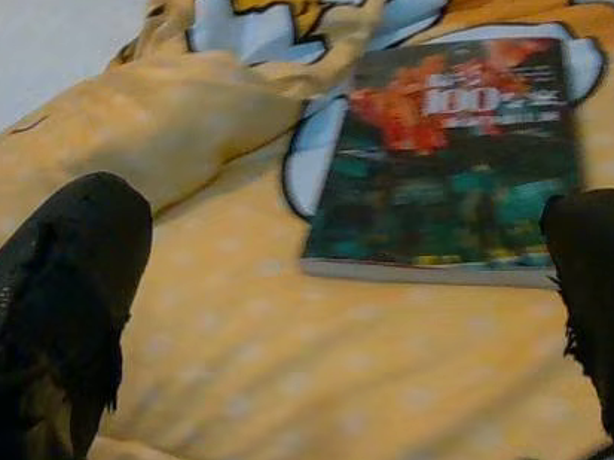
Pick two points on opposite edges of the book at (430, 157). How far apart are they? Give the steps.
True span ≈ 13.5 cm
Edge pixels: (334, 154), (578, 163)
Apparent span = √((578 - 334)² + (163 - 154)²) = 244 px
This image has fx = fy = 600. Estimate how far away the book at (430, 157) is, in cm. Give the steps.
Depth = focal length · true span / apparent span = 600 · 13.5 / 244 = 33.2 cm
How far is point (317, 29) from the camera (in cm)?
44.4
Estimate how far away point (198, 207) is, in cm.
35.6
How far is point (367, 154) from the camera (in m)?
0.360
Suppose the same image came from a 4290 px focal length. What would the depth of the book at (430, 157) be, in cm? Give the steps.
Depth = focal length · true span / apparent span = 4290 · 13.5 / 244 = 237.4 cm
